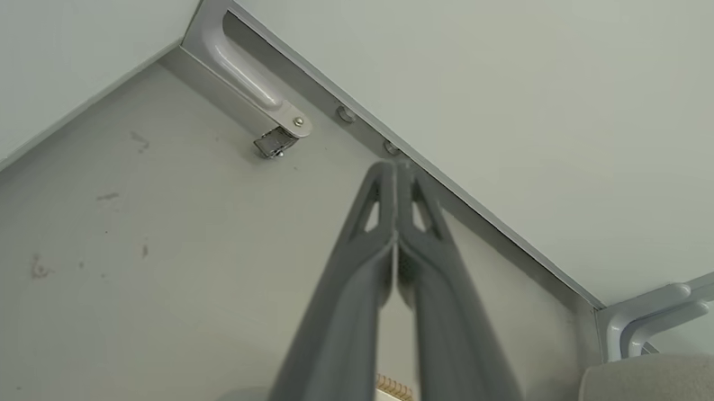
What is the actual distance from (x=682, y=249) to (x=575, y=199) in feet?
0.70

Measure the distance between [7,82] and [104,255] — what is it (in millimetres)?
225

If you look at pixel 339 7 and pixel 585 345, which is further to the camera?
pixel 585 345

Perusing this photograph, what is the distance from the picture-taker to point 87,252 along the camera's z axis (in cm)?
47.2

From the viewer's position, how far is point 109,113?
546 mm

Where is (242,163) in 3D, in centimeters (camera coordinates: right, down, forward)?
(-15.9, -5.3, 62.7)

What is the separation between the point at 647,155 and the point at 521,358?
40.6 cm

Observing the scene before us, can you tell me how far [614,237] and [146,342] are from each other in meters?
0.73

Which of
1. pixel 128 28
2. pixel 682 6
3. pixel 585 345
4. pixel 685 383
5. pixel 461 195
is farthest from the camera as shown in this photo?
pixel 585 345

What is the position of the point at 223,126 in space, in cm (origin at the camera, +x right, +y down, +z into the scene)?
(-19.0, -10.8, 63.7)

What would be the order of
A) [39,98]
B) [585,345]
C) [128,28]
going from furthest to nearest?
[585,345] → [128,28] → [39,98]

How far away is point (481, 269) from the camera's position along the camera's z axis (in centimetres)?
83.6

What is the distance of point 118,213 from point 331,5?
38.3 centimetres

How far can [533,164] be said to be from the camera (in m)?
0.70

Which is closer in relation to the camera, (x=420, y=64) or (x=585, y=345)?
(x=420, y=64)

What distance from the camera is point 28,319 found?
16.53 inches

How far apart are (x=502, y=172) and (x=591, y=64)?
0.23 m

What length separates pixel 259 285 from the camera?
1.854 feet

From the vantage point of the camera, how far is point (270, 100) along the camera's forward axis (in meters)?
0.60

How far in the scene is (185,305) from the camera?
0.51 metres

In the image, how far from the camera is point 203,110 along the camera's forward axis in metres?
0.63

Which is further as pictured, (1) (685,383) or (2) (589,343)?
(2) (589,343)

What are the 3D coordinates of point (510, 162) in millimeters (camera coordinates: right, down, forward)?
(252, -62, 705)
